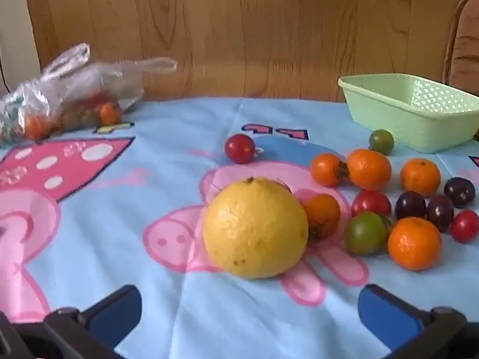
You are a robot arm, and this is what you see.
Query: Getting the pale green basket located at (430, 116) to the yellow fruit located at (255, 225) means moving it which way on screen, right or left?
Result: Left.
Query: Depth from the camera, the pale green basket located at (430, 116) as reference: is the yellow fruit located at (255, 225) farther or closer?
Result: Closer.
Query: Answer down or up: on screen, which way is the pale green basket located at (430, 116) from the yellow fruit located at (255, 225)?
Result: Up.
